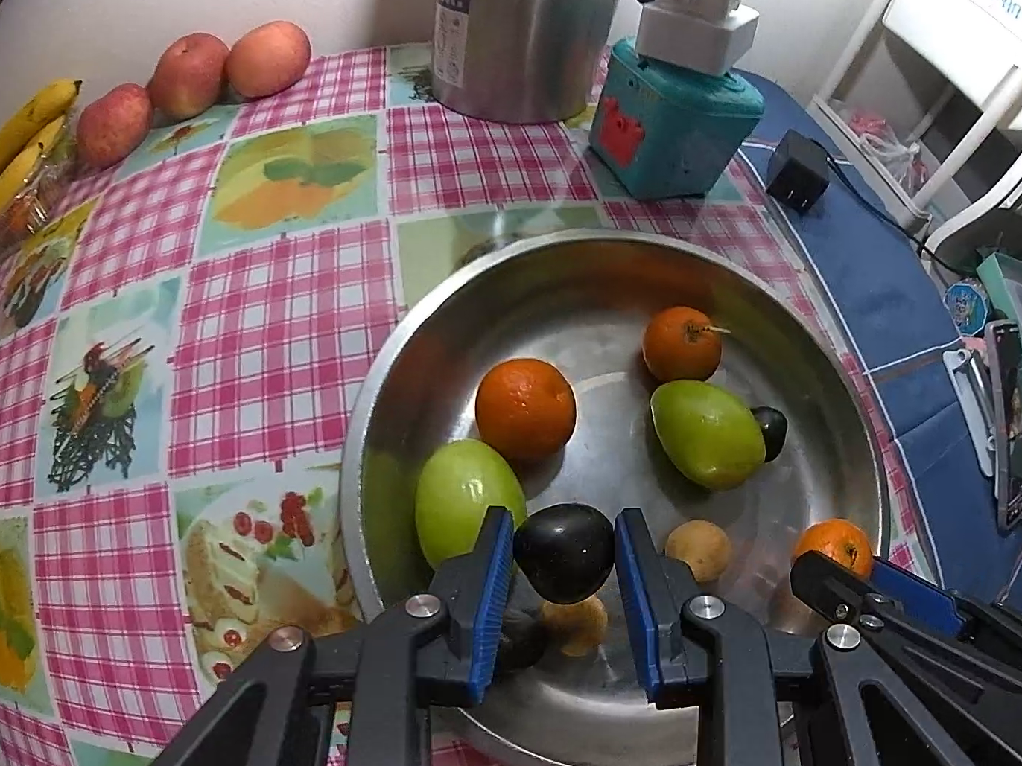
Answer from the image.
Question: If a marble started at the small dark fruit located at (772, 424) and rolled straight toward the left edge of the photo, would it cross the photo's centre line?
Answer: Yes.

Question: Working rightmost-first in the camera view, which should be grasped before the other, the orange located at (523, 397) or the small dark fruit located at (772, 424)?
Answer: The small dark fruit.

